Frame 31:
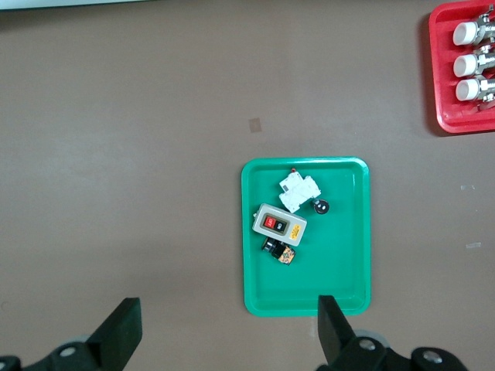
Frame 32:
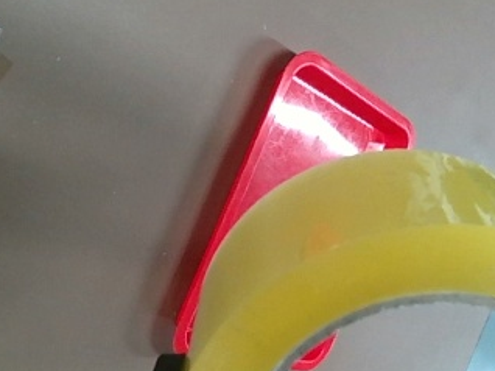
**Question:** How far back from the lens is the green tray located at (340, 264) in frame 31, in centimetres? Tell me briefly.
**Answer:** Close to 64.4 centimetres.

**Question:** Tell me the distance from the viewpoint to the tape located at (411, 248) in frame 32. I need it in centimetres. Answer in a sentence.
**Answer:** The camera is 11.6 centimetres from the tape located at (411, 248) in frame 32.

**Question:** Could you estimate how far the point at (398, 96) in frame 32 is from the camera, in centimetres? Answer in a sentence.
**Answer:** I'd say 77.4 centimetres.

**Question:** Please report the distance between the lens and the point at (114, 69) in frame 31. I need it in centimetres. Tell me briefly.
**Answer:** Around 64.0 centimetres.

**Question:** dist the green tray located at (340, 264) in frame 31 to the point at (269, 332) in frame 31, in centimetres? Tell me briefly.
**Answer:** roughly 21.7 centimetres

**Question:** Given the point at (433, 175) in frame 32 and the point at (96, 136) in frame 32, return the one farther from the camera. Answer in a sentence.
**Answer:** I think the point at (96, 136) in frame 32.

